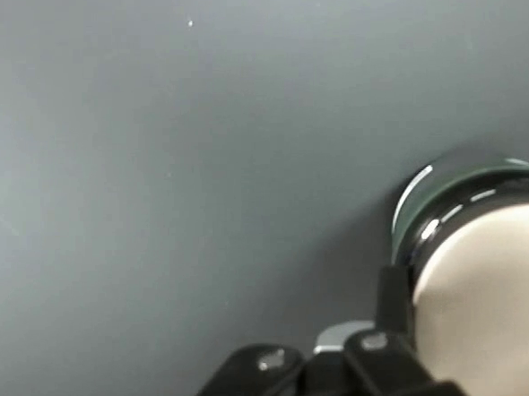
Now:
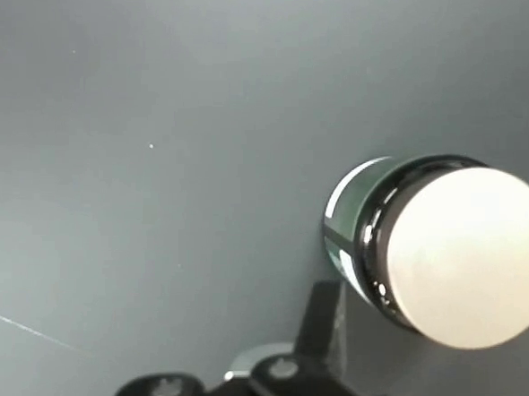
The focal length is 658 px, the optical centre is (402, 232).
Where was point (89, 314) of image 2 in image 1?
[41, 191]
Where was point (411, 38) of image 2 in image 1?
[528, 24]
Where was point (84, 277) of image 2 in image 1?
[52, 146]
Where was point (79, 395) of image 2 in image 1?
out of view
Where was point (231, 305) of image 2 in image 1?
[212, 244]
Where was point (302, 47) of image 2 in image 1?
out of view
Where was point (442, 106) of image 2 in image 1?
out of view
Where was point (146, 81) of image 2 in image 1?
out of view
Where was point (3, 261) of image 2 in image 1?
out of view
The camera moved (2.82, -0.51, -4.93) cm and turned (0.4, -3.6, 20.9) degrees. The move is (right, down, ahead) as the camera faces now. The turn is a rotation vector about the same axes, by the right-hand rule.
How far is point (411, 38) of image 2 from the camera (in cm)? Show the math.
In image 1: (528, 24)
Lens distortion: small
Without the rotation = (528, 24) rotated by (-0.4, 3.6, -20.9) degrees = (487, -12)
Disparity in x = 487 - 411 = 76 px
Pixels from centre = 487 - 402 = 85 px
Depth = (focal length × move right - pixels from centre × move ahead) / disparity = (658 × 2.82 - 85 × (-4.93)) / 76 = (1855.56 - (-419.05)) / 76 = 2274.61 / 76 = 29.9 cm
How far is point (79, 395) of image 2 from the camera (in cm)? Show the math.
In image 1: out of view, so can't triangulate
Depth by eye ≈ 28.0 cm
